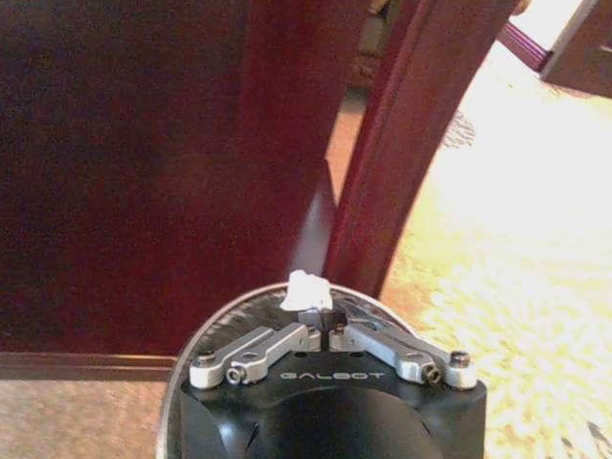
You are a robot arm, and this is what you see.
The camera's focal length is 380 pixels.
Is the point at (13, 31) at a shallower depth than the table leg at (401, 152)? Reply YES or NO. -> NO.
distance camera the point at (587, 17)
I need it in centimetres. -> About 147.6 cm from the camera.
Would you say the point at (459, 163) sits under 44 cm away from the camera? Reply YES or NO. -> NO.
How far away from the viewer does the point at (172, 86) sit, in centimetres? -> The depth is 62.0 cm.
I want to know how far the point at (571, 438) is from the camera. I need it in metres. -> It's about 0.570 m away.
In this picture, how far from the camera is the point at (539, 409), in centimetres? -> Around 59.1 cm.
